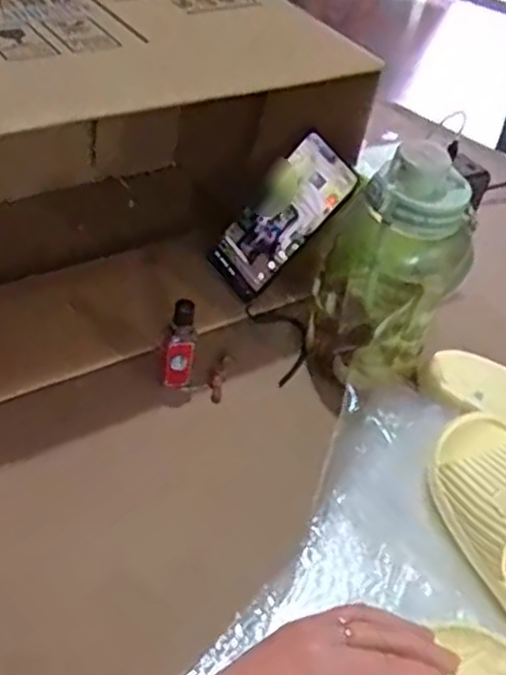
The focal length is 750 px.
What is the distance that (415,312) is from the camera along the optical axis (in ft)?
2.147

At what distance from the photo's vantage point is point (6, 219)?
2.725 ft

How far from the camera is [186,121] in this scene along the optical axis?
0.886 m

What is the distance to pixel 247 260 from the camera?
747 mm

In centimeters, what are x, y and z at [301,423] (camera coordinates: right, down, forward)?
(4.3, 8.0, 68.2)

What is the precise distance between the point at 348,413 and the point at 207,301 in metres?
0.195

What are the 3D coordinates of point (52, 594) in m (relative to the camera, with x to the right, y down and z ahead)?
(-0.160, 0.206, 0.569)

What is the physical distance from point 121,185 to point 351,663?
2.084 ft

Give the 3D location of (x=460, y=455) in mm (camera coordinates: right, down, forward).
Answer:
(162, 95, 605)

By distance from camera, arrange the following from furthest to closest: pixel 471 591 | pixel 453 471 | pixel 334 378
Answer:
pixel 334 378, pixel 453 471, pixel 471 591

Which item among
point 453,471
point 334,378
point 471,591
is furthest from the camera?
point 334,378

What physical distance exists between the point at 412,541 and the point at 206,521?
172 mm

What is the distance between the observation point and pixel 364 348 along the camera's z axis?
27.55 inches

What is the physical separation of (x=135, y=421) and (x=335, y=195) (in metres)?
0.270

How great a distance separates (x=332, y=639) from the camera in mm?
437

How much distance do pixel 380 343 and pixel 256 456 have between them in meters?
0.152

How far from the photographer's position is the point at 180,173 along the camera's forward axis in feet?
3.002

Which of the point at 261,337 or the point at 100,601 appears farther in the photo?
the point at 261,337

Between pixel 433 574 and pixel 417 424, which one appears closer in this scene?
pixel 433 574

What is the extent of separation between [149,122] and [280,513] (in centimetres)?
47.9

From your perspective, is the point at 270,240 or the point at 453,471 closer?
the point at 453,471

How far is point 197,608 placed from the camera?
0.611 meters

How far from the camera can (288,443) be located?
2.198 feet
